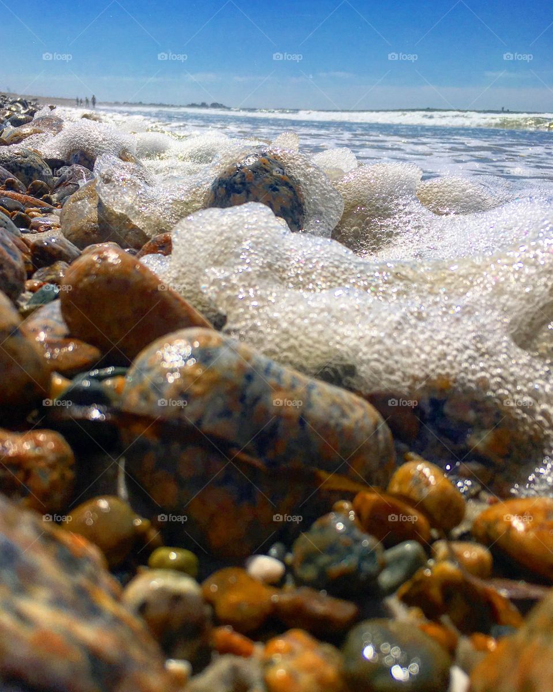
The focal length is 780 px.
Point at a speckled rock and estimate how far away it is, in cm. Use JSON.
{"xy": [242, 436], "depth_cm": 31.0}
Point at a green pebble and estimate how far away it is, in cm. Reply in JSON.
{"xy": [174, 560], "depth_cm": 29.4}
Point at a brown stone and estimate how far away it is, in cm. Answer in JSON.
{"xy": [120, 303], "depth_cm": 38.3}
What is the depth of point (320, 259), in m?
0.51
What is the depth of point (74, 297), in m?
0.39
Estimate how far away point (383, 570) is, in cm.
30.2
